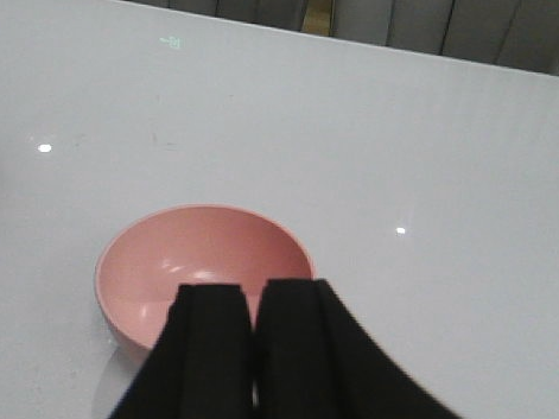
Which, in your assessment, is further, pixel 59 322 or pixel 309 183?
pixel 309 183

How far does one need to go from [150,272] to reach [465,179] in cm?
34.8

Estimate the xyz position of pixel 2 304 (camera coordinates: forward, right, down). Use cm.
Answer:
(39.5, -18.8, 6.5)

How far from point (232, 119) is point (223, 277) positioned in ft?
0.916

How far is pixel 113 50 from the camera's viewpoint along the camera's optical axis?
77.3 centimetres

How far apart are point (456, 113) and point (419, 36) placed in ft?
1.911

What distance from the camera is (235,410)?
8.2cm

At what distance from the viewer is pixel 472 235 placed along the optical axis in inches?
20.58

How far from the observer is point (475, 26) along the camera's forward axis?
1199 mm

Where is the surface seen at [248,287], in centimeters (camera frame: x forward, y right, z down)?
(41.5, -2.2, 5.5)

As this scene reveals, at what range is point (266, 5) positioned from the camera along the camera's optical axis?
128.3cm

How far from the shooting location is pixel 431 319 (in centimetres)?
43.4

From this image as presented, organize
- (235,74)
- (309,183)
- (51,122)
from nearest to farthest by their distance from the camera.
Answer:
(309,183) < (51,122) < (235,74)

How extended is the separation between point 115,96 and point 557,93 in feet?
1.888

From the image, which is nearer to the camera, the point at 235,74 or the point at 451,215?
the point at 451,215

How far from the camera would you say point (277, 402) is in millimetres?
86

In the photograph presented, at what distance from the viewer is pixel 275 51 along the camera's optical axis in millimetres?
832

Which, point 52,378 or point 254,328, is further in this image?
point 52,378

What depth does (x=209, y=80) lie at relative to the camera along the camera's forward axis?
2.392ft

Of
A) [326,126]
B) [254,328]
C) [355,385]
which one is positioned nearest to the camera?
[355,385]

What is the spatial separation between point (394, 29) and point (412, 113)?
59.5cm

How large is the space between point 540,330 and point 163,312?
26.7cm

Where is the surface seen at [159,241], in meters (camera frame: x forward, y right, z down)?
(0.398, -0.082, 0.022)
